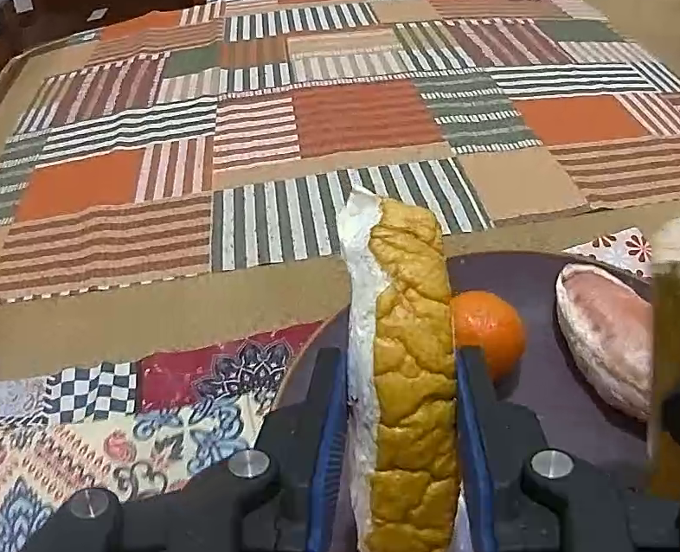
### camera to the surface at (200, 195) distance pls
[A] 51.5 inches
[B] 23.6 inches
[B] 23.6 inches

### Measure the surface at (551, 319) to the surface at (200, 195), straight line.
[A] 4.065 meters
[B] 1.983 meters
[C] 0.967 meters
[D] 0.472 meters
[D] 0.472 meters

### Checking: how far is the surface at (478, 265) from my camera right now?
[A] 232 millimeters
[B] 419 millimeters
[A] 232 millimeters

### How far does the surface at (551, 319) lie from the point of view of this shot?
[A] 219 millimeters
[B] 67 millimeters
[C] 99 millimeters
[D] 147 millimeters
[A] 219 millimeters

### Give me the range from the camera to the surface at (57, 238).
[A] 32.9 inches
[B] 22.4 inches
[B] 22.4 inches

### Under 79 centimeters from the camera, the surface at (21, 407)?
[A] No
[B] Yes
[B] Yes

